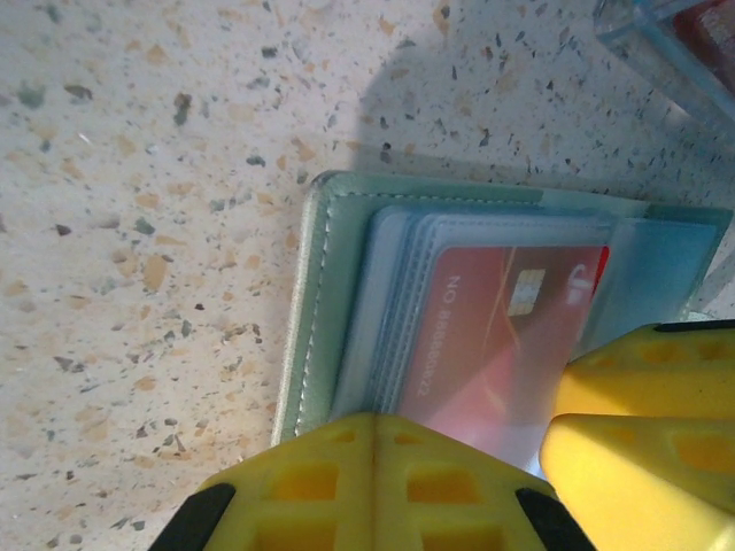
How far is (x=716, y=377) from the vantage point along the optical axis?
10.2 centimetres

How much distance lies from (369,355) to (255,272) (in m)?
0.03

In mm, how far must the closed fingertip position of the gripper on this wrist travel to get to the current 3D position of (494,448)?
42

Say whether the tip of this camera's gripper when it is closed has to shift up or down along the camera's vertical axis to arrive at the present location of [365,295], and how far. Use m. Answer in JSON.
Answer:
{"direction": "up", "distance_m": 0.031}

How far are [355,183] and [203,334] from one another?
0.121 feet

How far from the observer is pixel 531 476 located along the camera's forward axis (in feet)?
0.22

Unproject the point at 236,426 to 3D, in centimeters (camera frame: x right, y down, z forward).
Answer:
(-2.6, 3.0, 8.7)

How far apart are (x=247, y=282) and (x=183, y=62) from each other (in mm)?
35

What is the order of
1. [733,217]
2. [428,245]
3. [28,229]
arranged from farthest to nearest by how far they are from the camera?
[733,217], [428,245], [28,229]

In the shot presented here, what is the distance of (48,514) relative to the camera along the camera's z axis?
7.4 cm

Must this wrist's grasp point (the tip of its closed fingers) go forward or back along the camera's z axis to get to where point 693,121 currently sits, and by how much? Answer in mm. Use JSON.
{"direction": "forward", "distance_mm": 38}

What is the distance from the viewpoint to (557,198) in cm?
11.1

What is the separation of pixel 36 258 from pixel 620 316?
152mm

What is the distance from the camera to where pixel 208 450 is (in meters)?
0.09

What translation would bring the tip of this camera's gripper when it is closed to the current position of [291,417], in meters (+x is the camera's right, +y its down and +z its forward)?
(-0.017, -0.006, -0.003)

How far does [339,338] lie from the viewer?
0.09 m

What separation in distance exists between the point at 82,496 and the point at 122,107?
6.5cm

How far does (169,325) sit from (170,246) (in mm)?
14

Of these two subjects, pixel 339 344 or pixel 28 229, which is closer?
pixel 28 229

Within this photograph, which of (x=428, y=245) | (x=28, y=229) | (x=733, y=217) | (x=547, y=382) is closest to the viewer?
(x=28, y=229)

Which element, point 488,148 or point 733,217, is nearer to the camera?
point 488,148

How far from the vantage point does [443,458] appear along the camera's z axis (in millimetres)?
72

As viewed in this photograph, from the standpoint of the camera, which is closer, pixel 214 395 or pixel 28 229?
pixel 28 229

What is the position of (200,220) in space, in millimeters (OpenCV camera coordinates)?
(-26, -8, 69)

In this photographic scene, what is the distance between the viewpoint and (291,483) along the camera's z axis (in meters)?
0.07

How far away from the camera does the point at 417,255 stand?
81 mm

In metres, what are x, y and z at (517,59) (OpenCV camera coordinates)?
(0.030, -0.043, 0.089)
